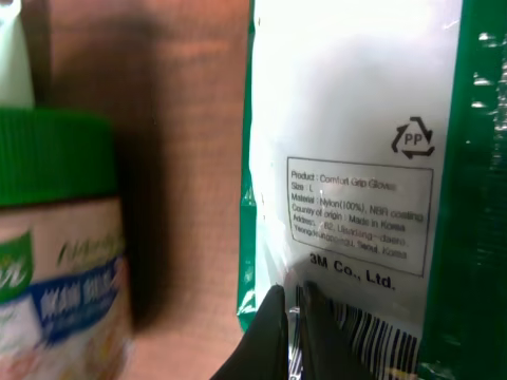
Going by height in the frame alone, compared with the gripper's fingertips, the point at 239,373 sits lower.
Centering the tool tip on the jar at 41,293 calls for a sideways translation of 5.8 centimeters left.
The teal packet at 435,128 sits 6.1 centimeters from the gripper's fingertips.
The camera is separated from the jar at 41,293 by 8.0 centimeters.
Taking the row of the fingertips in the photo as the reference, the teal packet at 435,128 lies above it.
